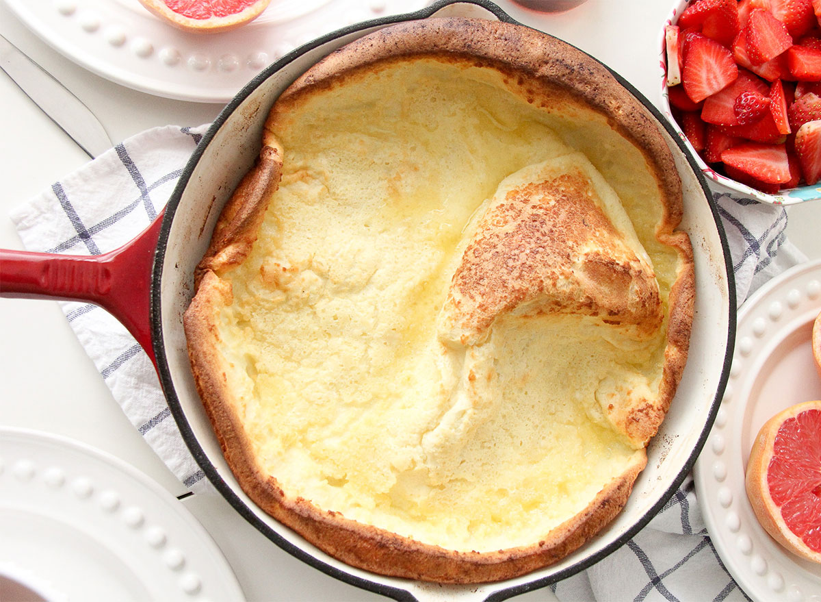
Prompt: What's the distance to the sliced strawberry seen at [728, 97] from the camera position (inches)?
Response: Roughly 18.6 inches from the viewpoint.

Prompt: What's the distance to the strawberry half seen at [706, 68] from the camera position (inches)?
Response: Roughly 18.5 inches from the viewpoint.

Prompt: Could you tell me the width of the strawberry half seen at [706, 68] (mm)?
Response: I'd put it at 25 millimetres.

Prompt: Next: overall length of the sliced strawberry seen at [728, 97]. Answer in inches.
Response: I make the sliced strawberry seen at [728, 97] about 1.3 inches.

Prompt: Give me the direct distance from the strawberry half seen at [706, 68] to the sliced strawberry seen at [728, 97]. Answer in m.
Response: Estimated: 0.018 metres.

